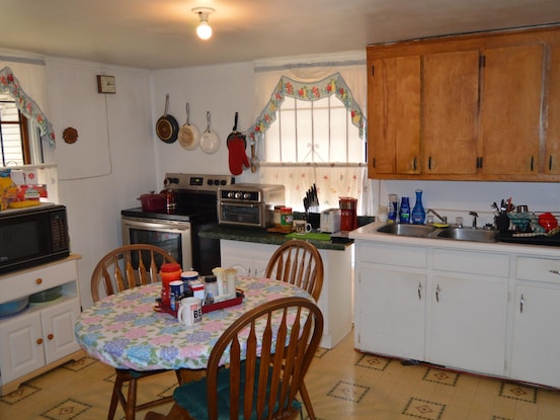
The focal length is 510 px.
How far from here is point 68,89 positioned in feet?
13.7

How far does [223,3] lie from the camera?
2485 millimetres

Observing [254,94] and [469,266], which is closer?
[469,266]

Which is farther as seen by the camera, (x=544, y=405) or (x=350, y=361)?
(x=350, y=361)

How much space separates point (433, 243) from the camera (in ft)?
10.3

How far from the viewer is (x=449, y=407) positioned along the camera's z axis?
2845 mm

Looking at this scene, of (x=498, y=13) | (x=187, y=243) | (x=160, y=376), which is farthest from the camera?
(x=187, y=243)

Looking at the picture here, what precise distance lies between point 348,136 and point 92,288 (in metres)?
2.24

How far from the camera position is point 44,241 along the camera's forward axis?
341 centimetres

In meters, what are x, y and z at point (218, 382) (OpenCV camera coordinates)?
(-0.27, 0.75, 2.22)

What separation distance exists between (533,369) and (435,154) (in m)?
1.45

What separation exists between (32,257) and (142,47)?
1.61 m

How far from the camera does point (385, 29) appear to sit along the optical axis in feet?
10.2

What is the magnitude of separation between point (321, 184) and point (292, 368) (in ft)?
7.74

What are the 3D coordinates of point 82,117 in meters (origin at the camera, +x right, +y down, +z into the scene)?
(-1.65, -0.77, 4.31)

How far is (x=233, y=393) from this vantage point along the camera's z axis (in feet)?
5.97

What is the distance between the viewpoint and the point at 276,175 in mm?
4382

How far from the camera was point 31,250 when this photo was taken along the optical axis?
11.0 ft

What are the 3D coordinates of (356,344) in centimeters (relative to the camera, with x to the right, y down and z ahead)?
(54, 94, 353)

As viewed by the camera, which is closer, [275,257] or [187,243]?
[275,257]

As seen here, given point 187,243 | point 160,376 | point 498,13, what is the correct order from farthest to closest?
point 187,243 → point 160,376 → point 498,13

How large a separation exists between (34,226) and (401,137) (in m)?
2.51

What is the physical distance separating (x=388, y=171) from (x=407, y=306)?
947 mm
